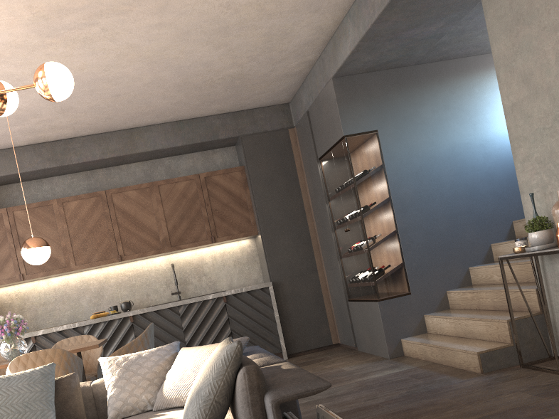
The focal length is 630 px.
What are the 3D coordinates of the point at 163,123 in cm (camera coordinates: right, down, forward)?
(-137, -101, 761)

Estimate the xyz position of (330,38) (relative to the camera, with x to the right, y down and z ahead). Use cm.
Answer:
(47, -156, 604)

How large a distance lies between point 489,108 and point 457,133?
43 cm

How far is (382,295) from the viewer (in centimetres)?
602

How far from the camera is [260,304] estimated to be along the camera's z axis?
24.4ft

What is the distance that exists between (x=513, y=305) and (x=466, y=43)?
253 centimetres

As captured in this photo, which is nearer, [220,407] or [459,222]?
[220,407]

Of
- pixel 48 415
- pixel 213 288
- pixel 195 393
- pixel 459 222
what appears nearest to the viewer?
pixel 195 393

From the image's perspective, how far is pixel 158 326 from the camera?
7.16 m

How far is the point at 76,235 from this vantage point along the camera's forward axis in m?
7.38

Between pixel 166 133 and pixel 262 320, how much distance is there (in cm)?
250

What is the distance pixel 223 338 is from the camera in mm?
7290

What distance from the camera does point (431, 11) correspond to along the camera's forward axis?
16.6 feet

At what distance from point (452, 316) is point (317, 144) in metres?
2.56

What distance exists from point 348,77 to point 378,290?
2.07 meters

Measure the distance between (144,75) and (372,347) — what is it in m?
3.47

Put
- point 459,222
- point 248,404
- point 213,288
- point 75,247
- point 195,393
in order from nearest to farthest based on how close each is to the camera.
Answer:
point 248,404, point 195,393, point 459,222, point 75,247, point 213,288

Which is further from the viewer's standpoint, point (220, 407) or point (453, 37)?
point (453, 37)

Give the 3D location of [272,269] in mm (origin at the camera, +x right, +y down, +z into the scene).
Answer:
(-90, 723, 7574)

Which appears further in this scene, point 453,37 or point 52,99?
point 453,37

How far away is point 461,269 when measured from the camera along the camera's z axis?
620cm

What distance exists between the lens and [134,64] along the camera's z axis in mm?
5626

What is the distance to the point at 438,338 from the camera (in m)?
5.53
